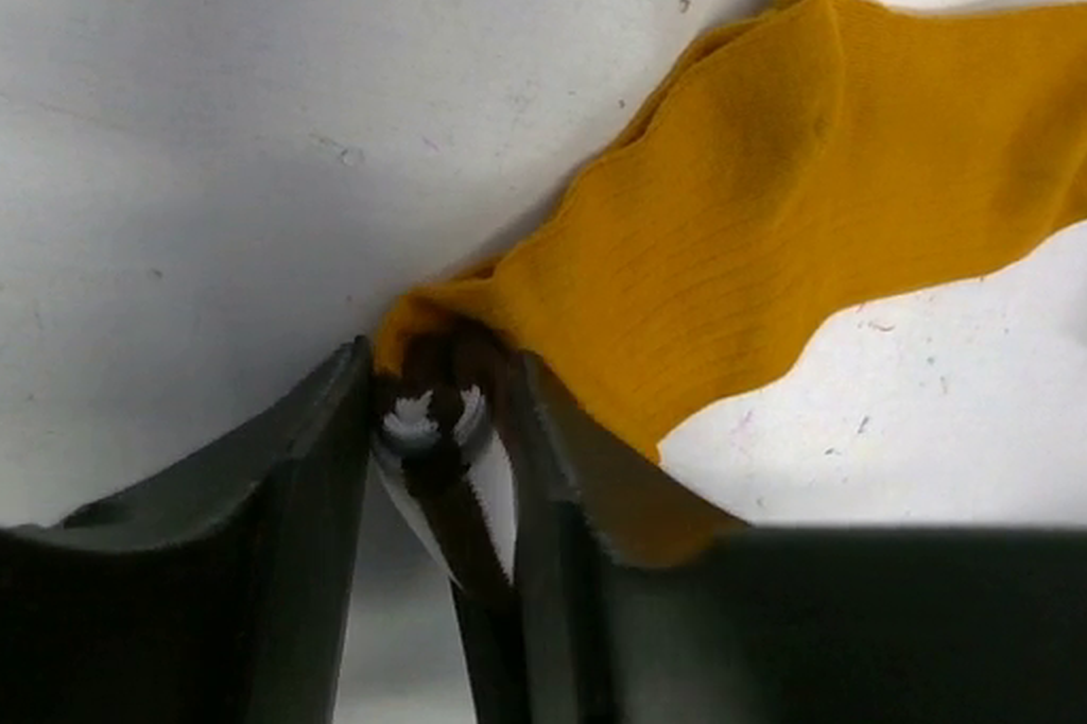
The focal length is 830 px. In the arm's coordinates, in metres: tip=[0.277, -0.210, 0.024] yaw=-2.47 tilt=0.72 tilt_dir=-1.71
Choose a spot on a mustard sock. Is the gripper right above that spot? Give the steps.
Mustard sock: pixel (973, 153)
Spot straight below the gripper: (439, 365)
Error right in the image: about 0.172 m
Error up in the image: about 0.014 m
Image right, in the arm's axes = (cos(yaw), sin(yaw)) = (cos(-2.47), sin(-2.47)) = (-0.783, -0.622)
Image up, in the arm's axes = (-sin(yaw), cos(yaw)) = (0.622, -0.783)
Move = error right * image right + error up * image up = 0.172 * (-0.783, -0.622) + 0.014 * (0.622, -0.783) = (-0.126, -0.118) m
Target = tip + move = (0.277, -0.210) + (-0.126, -0.118) = (0.151, -0.328) m
Distance to move = sqrt((-0.126)^2 + (-0.118)^2) = 0.173 m
Lined up (within 0.02 m)? 0.173 >= 0.02, so no
